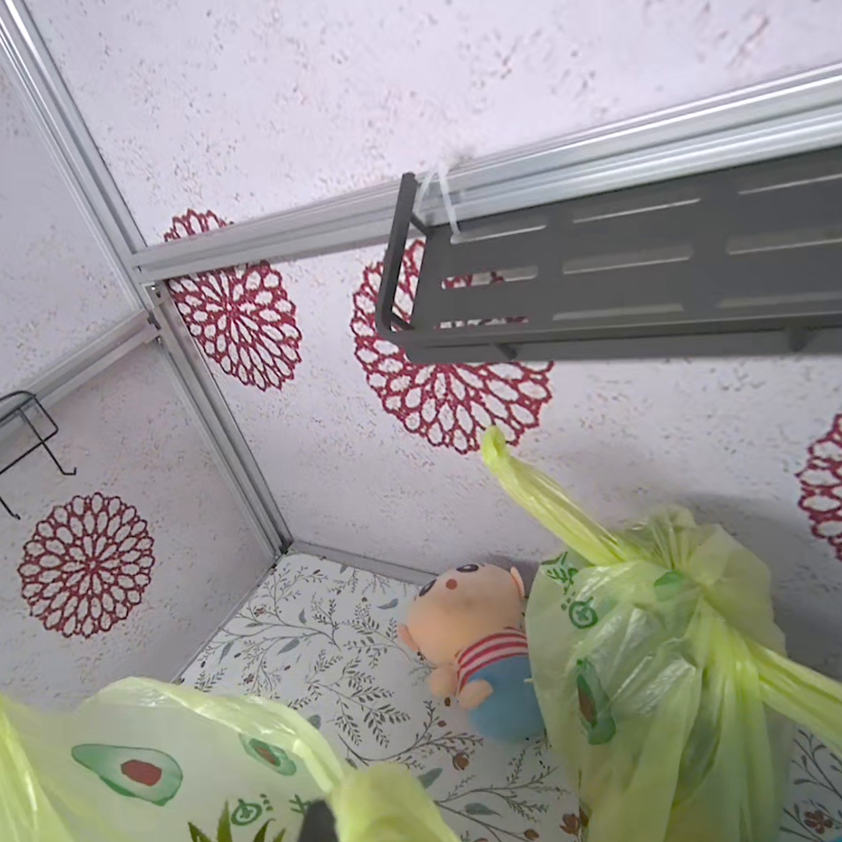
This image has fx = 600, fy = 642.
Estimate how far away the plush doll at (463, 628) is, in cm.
52.7
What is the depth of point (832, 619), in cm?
49.5
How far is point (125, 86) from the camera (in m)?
0.59
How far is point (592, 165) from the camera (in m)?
0.37
